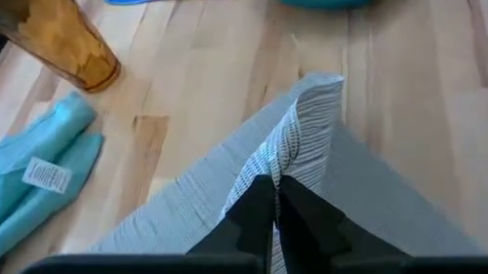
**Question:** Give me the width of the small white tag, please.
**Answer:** about 2.5 cm

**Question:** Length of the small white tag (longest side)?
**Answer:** about 4.3 cm

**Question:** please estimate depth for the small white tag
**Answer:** about 32.0 cm

